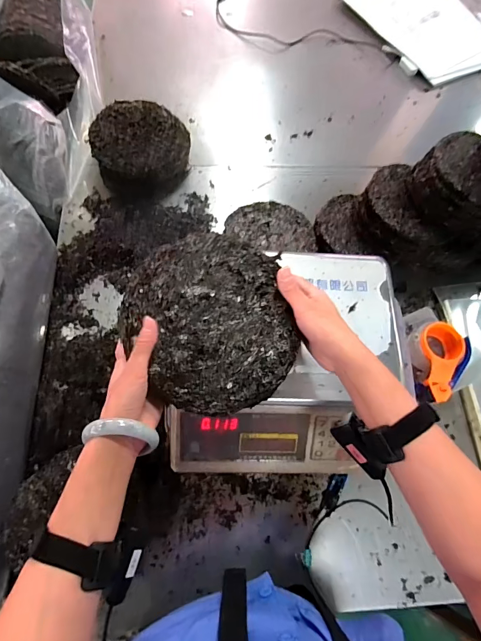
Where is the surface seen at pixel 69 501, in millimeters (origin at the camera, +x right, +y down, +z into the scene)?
(-151, 160, 326)

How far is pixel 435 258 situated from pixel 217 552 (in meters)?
0.759

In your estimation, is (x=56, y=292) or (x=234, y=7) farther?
(x=234, y=7)

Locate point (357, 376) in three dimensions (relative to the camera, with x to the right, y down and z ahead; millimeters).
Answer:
(120, 57, 379)

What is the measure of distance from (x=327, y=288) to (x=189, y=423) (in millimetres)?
283

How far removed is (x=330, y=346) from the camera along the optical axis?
39.1 cm

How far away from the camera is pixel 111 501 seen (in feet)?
1.120

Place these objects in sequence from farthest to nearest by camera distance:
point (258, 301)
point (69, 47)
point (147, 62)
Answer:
point (147, 62) > point (69, 47) > point (258, 301)

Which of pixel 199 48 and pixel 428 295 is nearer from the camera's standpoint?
pixel 428 295

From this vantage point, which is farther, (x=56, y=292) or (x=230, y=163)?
(x=230, y=163)

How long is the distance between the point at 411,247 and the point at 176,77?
2.827 ft

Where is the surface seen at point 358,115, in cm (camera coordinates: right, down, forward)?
(34.6, -60.2, 108.6)

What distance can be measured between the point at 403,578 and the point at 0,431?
0.756 m

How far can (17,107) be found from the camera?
835 millimetres

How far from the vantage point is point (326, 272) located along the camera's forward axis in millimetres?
564

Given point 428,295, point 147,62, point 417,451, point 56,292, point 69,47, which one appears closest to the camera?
point 417,451

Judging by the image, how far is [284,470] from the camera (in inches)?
21.68

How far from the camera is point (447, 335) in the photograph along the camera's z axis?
756 mm

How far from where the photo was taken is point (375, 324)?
0.544 m

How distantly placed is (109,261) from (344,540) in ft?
2.488

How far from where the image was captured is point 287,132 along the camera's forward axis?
1.049 m

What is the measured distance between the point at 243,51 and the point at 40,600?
1.398 metres

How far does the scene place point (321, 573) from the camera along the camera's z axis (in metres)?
0.672
